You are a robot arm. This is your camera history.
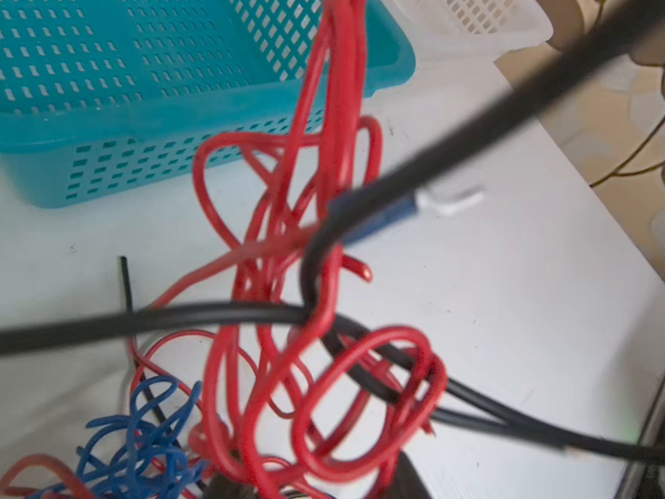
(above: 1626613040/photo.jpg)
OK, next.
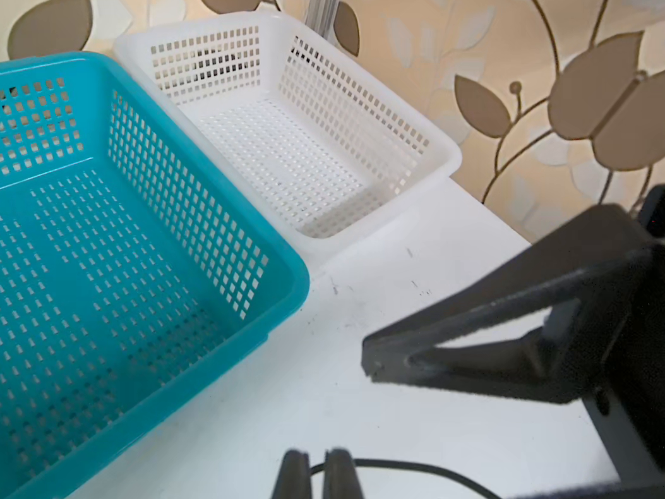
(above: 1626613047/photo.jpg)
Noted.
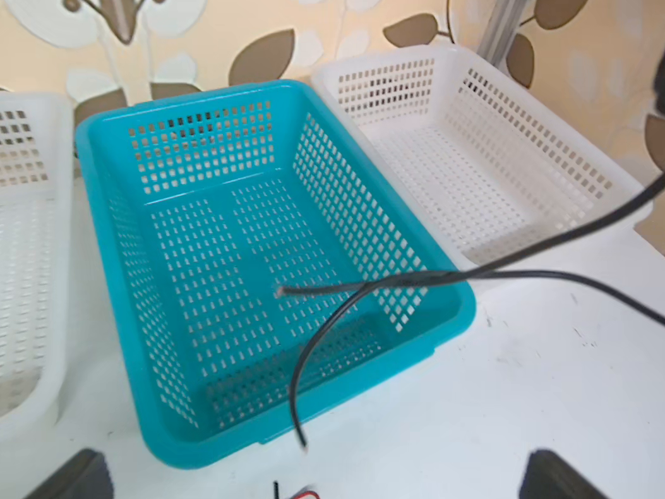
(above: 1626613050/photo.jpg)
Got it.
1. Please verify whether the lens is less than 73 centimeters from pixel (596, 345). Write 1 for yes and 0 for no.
1
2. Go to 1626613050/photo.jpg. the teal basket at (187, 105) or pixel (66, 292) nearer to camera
pixel (66, 292)
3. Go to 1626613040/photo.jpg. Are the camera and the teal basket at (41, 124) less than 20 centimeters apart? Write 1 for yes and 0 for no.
1
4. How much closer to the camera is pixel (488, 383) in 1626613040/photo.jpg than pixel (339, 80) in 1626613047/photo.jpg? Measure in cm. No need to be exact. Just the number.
24
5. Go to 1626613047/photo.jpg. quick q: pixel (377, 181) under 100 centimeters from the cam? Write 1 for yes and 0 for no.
1
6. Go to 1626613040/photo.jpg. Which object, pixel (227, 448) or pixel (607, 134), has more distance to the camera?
pixel (607, 134)
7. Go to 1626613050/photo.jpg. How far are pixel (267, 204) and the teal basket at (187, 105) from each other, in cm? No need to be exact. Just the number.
14
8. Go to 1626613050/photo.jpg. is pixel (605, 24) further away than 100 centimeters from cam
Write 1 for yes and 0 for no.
0
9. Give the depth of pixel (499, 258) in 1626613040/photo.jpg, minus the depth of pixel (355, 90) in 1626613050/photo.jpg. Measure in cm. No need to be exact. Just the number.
-18
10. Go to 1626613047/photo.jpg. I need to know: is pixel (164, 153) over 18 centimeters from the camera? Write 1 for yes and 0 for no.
1
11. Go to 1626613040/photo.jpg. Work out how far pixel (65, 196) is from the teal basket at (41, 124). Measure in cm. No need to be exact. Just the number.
9
